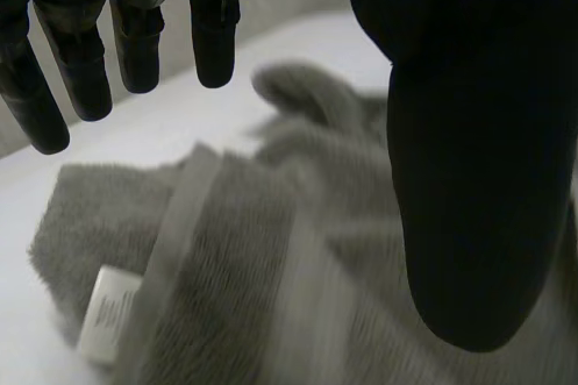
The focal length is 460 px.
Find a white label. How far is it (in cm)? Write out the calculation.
Position in the image: (108, 312)
Opposite edges: (90, 362), (122, 270)
Size in pixels = sqrt((122 - 90)^2 + (362 - 270)^2) = 97 px
Physical size ≈ 4.8 cm
Distance from the camera = focal length * physical size / size in pixels = 460 * 4.8 / 97 = 22.8 cm
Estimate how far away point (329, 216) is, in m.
0.265
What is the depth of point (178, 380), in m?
0.195
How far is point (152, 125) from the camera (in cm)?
60.0
